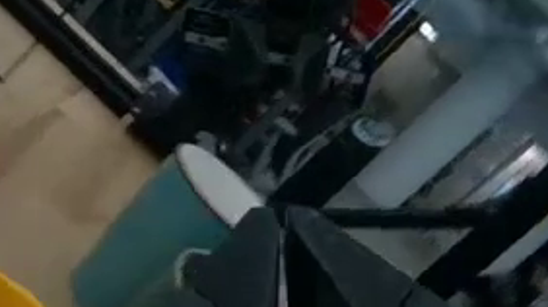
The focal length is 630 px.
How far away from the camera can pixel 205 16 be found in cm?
59.4

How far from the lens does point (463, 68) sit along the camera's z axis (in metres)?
4.624

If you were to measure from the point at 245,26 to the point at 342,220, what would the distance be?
287mm

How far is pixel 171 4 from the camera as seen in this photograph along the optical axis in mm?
2745

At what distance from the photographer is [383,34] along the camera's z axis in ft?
14.869

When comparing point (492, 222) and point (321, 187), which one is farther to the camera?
point (321, 187)

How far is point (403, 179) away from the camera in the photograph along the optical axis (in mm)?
4806

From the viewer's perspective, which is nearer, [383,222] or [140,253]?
[140,253]

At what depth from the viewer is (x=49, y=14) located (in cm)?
75.4

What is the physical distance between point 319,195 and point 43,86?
4.574ft

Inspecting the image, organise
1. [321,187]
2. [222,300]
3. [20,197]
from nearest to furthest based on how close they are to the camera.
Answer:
[222,300] → [20,197] → [321,187]

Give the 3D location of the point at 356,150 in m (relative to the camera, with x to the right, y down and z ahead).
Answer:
(0.244, -0.010, 1.916)

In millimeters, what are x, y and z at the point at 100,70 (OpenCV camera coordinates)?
(-214, -101, 756)

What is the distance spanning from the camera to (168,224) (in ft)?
1.266

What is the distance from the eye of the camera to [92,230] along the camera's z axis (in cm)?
49.9

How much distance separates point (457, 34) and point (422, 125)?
701 millimetres

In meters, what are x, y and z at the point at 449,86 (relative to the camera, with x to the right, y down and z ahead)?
(1.269, -0.492, 4.662)

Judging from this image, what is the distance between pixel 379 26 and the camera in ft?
14.823

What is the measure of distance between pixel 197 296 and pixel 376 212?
0.707m

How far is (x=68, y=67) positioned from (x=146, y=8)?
2.299 m

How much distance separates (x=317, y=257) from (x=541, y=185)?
2.409 ft

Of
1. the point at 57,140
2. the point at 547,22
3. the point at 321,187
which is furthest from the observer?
the point at 547,22

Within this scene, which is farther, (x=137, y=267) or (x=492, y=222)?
(x=492, y=222)
